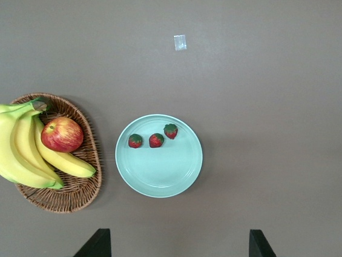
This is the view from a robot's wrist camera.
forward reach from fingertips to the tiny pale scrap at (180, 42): 35.9 cm.
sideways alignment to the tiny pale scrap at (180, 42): 2.4 cm left.
